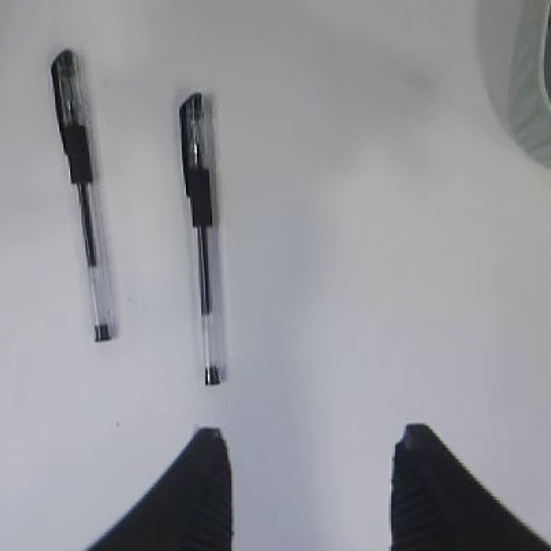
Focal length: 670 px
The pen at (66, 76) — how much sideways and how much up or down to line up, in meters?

0.116m left, 0.036m up.

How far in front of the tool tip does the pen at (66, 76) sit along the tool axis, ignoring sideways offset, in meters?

0.266m.

